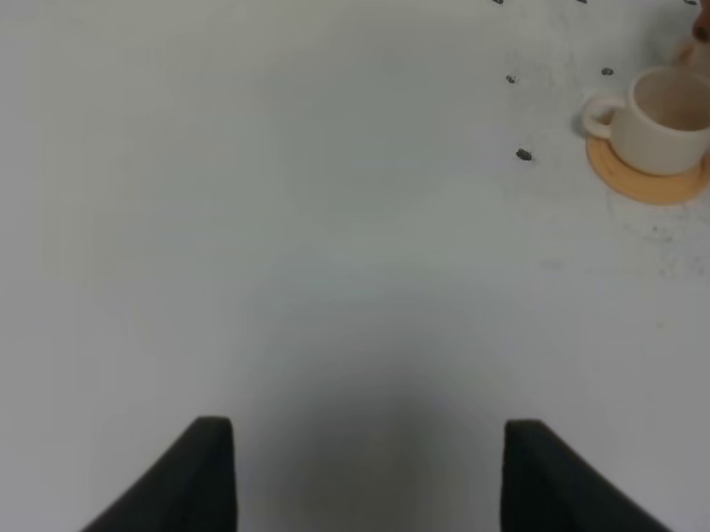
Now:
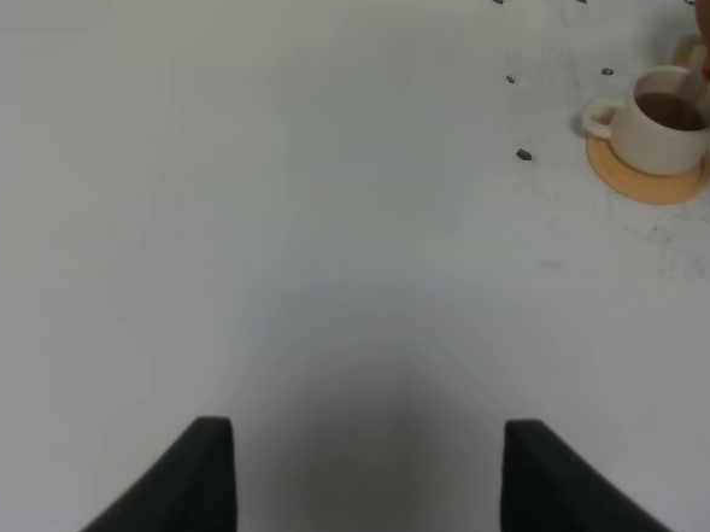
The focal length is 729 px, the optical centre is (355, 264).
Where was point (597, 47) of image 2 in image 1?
[597, 47]
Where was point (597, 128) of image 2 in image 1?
[597, 128]
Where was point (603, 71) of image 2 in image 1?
[603, 71]
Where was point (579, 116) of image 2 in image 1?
[579, 116]
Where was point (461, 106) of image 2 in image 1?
[460, 106]
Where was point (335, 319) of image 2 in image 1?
[335, 319]
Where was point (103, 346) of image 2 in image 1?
[101, 347]
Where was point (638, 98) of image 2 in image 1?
[638, 97]
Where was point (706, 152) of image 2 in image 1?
[707, 152]
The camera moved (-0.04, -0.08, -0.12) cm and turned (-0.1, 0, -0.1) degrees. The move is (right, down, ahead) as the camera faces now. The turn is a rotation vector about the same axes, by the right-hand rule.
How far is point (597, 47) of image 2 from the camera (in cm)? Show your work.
Same point in image 1: (597, 47)
Lens distortion: small
Without the rotation = (597, 47) rotated by (0.1, 0, 0.1) degrees = (598, 46)
Shift in x = 598 - 597 = 1 px, too small to triangulate
Depth by eye ≈ 49.3 cm
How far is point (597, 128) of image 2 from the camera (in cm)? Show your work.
Same point in image 1: (597, 128)
Lens distortion: small
Without the rotation = (597, 128) rotated by (0.1, 0, 0.1) degrees = (597, 127)
Shift in y = 127 - 128 = -1 px, too small to triangulate
Depth by eye ≈ 43.5 cm
